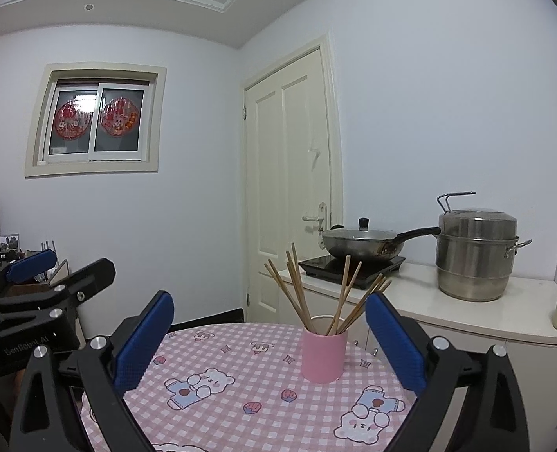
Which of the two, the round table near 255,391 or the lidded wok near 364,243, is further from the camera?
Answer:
lidded wok
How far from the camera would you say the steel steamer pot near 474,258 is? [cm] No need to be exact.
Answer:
47
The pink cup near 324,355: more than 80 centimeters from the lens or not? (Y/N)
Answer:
N
